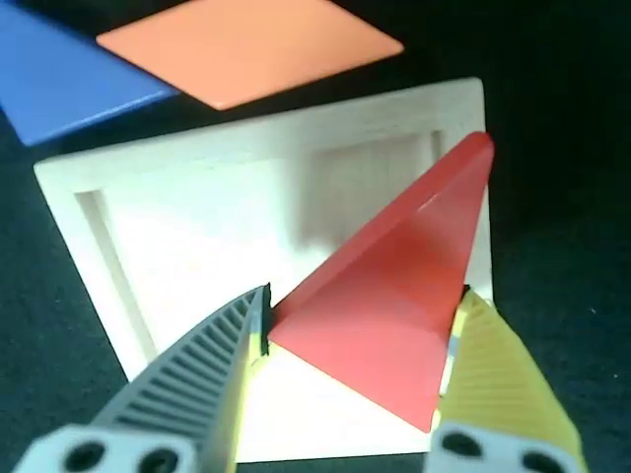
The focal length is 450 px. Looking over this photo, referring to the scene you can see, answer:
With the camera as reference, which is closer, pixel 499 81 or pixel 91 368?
pixel 499 81

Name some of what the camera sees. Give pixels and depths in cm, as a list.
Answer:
- red triangle (394, 296): 10.8 cm
- square wooden tray (256, 133): 12.1 cm
- dark blue triangle (59, 89): 11.8 cm

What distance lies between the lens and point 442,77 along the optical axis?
0.12m

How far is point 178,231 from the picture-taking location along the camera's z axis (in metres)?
0.14

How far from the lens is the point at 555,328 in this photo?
0.14 metres

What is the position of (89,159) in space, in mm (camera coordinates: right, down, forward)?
(-61, -20, 127)

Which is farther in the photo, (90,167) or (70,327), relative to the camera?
(70,327)

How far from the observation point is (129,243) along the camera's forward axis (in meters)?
0.14

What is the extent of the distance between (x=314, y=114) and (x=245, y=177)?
27 mm

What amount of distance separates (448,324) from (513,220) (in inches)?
1.55

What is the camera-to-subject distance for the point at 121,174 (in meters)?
0.13

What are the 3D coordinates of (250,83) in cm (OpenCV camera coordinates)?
(-1.4, -3.8, 11.5)

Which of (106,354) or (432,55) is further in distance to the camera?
(106,354)

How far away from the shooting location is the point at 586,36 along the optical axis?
10.9 centimetres

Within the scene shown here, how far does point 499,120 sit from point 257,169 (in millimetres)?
66

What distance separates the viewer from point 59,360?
16.9 cm

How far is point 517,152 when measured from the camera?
0.400ft

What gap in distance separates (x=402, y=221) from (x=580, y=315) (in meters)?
0.08
